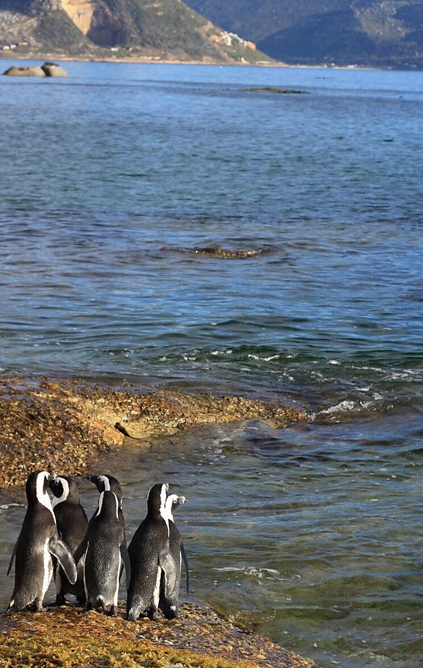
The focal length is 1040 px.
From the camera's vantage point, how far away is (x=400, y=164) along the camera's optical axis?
6719cm

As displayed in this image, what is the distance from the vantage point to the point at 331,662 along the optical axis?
10.2m

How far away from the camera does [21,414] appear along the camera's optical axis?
15.8m

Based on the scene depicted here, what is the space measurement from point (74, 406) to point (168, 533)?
21.1 feet

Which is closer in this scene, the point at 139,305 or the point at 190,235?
the point at 139,305

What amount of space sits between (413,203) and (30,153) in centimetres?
2641

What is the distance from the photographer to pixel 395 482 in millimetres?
15145

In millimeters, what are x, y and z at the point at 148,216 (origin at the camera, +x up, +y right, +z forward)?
(4533, -2427, 40139)

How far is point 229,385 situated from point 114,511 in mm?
9013

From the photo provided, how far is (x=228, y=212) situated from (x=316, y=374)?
2311 centimetres

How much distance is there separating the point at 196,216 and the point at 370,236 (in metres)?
7.37

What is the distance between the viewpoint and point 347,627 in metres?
11.0

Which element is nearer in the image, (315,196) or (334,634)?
(334,634)

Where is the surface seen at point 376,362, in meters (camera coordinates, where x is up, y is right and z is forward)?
(-0.56, 3.29, 20.94)

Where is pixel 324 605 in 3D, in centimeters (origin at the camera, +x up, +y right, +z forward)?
(-294, 122, 1147)

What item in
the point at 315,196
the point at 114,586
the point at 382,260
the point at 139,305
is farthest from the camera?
the point at 315,196

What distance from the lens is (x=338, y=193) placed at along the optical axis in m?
50.4

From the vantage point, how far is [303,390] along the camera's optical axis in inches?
757

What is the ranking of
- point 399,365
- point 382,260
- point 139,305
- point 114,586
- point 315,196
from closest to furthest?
point 114,586 < point 399,365 < point 139,305 < point 382,260 < point 315,196

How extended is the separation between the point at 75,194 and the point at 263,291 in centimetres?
2106

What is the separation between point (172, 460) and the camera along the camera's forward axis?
50.8 ft

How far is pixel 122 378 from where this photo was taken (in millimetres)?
18953

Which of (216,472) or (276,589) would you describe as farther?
(216,472)
